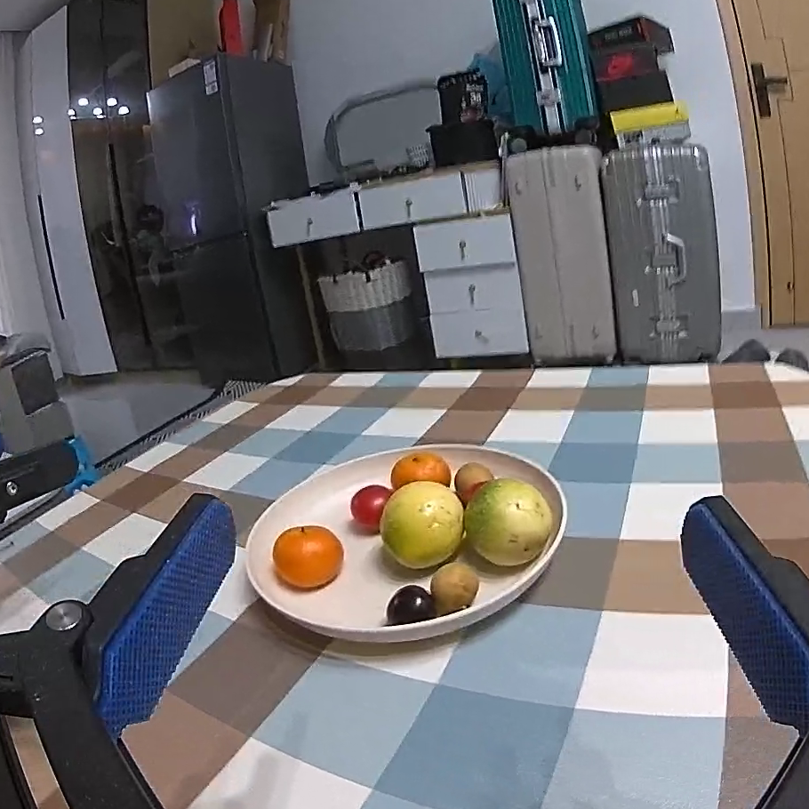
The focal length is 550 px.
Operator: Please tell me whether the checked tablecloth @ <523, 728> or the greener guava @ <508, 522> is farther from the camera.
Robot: the greener guava
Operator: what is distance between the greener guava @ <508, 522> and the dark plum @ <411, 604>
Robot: 6.8 cm
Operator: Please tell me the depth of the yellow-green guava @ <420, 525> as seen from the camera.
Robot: 28.7 cm
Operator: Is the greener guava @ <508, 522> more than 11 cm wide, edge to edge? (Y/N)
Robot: N
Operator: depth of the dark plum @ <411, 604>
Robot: 24.6 cm
